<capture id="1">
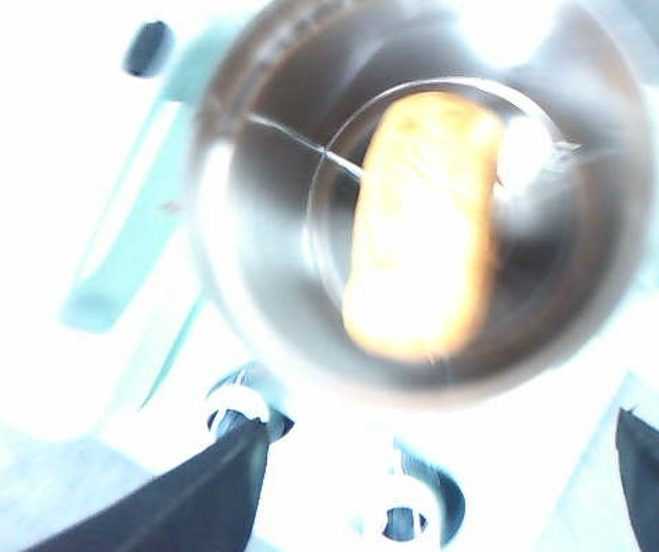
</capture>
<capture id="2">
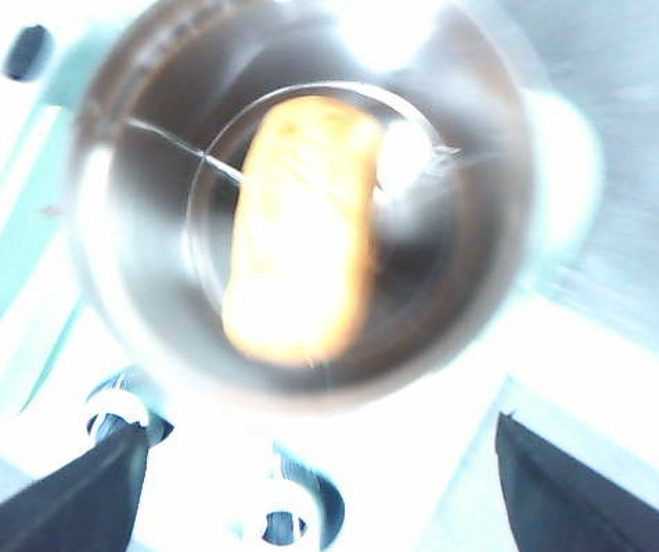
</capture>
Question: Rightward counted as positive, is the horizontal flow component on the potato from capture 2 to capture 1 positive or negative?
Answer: positive

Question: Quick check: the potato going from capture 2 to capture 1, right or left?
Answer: right

